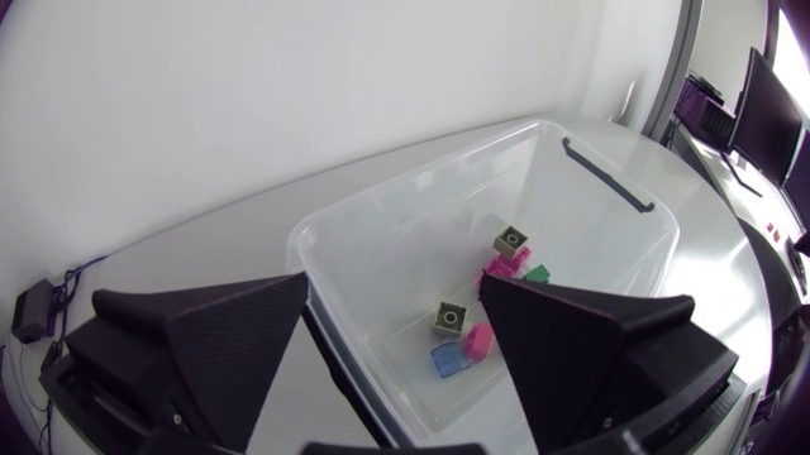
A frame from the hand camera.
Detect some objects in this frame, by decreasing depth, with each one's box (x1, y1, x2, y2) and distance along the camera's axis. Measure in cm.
1. pink toy block: [485, 259, 515, 278], 32.4 cm
2. green toy block: [524, 264, 551, 283], 29.7 cm
3. green toy block: [433, 302, 467, 337], 28.5 cm
4. blue translucent block: [432, 343, 471, 378], 26.0 cm
5. pink toy block: [464, 322, 495, 361], 25.0 cm
6. clear plastic bin: [287, 120, 678, 454], 22.9 cm

